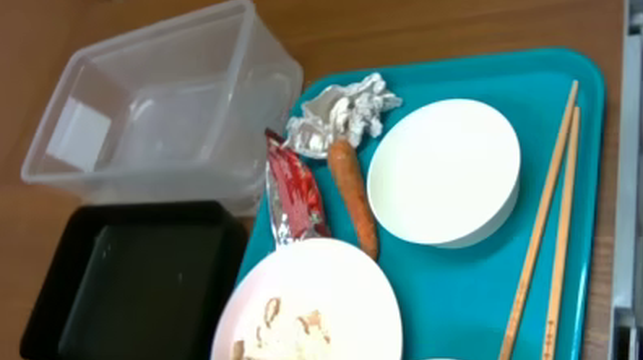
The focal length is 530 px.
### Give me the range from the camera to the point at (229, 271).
Approximately 511 mm.

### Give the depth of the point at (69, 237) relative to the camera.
I'd say 660 mm.

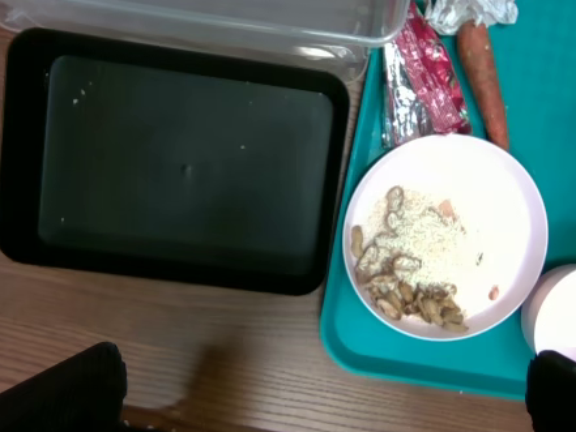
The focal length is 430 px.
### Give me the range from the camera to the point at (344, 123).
Approximately 374 mm.

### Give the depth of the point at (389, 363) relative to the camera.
I'd say 399 mm.

